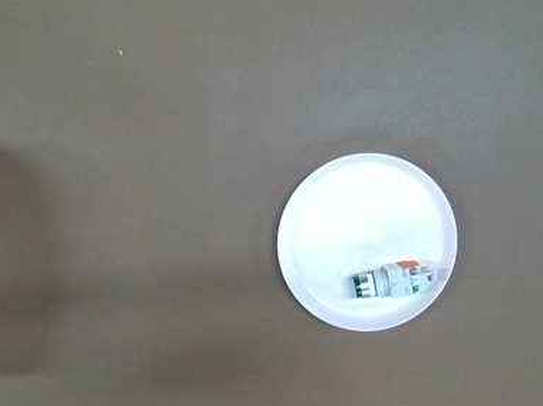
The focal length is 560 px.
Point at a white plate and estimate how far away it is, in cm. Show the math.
Location: (365, 211)
Opposite edges: (277, 242), (456, 242)
Size in pixels = 456 - 277 = 179 px
True size: about 18.5 cm
Distance = focal length * true size / size in pixels = 560 * 18.5 / 179 = 57.9 cm
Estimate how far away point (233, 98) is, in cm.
57.2
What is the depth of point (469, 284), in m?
0.59
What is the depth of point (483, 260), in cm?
58.9
